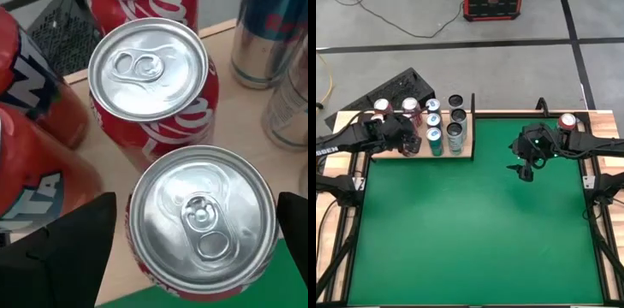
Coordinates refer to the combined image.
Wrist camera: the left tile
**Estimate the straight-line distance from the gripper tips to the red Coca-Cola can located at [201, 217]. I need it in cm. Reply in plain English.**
The straight-line distance between the gripper tips and the red Coca-Cola can located at [201, 217] is 1.6 centimetres.

